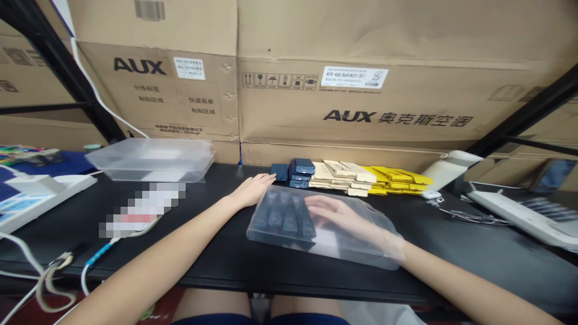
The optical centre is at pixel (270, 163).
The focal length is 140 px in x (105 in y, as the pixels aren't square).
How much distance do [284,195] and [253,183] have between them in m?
0.09

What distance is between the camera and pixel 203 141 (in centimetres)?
44.6

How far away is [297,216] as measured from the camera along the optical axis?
26.7 cm

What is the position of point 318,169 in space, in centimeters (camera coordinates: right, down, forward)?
(15.2, 2.6, 44.9)

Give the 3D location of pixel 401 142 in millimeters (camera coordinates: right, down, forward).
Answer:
(402, -85, 437)

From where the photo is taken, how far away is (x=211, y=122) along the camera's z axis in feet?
1.39

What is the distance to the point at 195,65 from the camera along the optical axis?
328 millimetres

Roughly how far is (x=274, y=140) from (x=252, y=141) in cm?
7.3

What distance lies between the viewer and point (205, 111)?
0.40 meters

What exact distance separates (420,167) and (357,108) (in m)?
0.39

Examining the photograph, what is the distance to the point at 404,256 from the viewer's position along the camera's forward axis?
0.22 meters

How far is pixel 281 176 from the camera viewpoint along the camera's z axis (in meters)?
0.43

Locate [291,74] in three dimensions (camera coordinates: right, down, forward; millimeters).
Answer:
(50, -276, 334)

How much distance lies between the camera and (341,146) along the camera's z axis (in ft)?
1.50

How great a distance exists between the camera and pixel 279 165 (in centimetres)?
49.1

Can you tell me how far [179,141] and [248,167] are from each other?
0.826 ft
